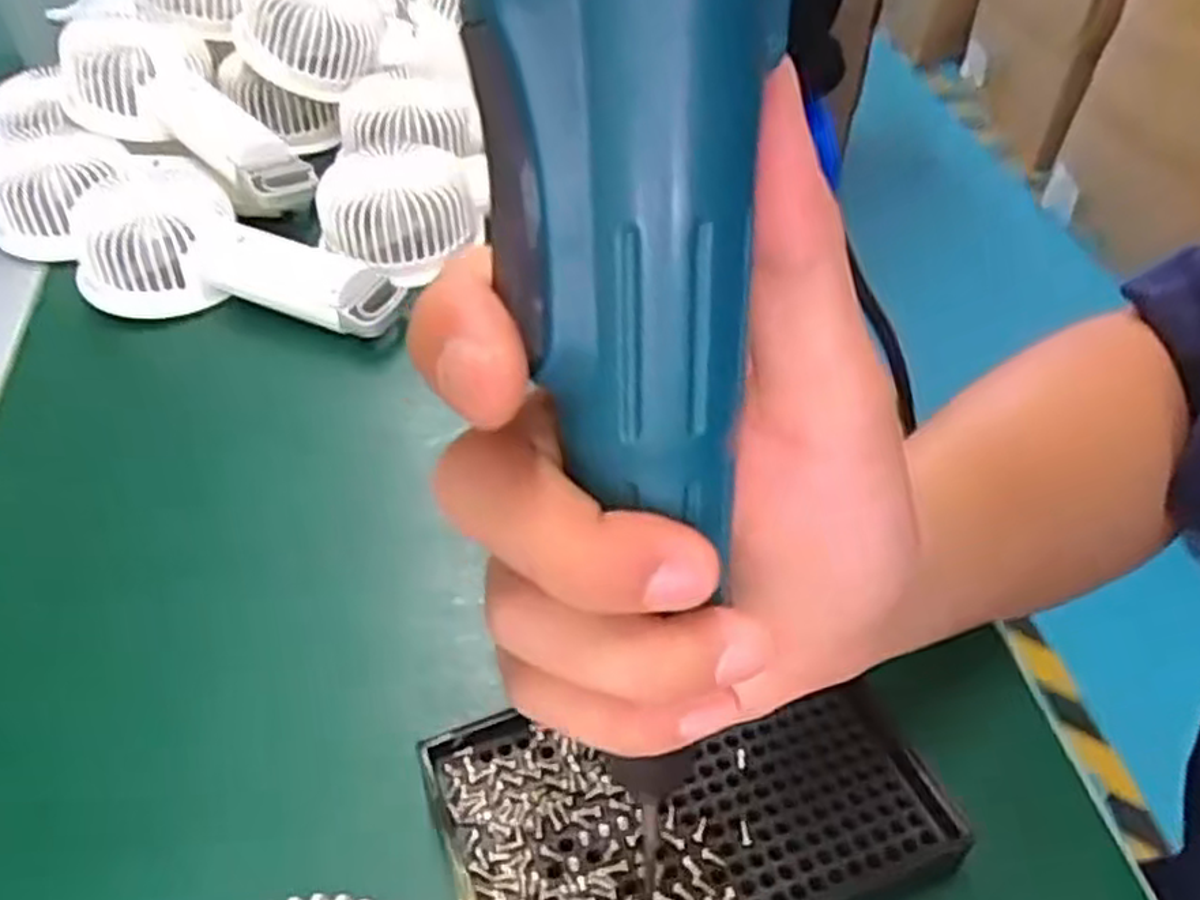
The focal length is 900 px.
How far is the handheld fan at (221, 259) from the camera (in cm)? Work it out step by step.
Edge pixels: (74, 265), (403, 291)
Actual size ≈ 16.7 cm
Size in pixels = √((403 − 74)² + (291 − 265)²) = 330 px
Depth = focal length × actual size / size in pixels = 900 × 16.7 / 330 = 45.5 cm
